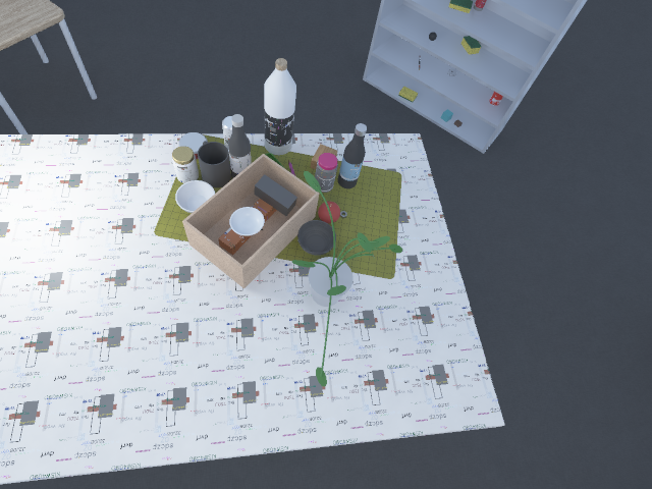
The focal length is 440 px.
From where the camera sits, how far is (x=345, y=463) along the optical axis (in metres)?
1.560

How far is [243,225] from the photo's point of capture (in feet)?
3.776

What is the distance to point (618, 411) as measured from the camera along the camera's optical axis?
69.91 inches

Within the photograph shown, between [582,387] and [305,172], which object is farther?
[582,387]

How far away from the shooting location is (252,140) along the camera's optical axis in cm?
140.5

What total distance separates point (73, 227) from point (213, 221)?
0.369 m

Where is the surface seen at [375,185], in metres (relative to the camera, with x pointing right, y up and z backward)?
(0.152, 0.183, -1.373)

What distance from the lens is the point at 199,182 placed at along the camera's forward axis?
125.7 centimetres

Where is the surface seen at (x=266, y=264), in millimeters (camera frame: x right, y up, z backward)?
(-161, -52, -1180)

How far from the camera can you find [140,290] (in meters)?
1.116

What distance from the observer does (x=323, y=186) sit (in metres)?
1.303

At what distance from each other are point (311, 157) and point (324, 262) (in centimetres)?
43.6

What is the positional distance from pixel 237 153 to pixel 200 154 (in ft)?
0.396

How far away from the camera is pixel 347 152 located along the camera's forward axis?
1.232 m

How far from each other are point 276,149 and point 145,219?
44.0 cm

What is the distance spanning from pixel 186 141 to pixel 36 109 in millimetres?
1362

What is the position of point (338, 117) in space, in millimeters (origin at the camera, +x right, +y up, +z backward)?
(67, 689, -2387)

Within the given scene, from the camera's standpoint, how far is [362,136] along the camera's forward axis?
3.858 feet

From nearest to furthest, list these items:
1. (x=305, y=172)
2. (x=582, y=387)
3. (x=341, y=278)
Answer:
(x=305, y=172) → (x=341, y=278) → (x=582, y=387)

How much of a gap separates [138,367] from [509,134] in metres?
2.259

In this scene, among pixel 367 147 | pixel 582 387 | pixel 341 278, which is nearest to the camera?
pixel 341 278
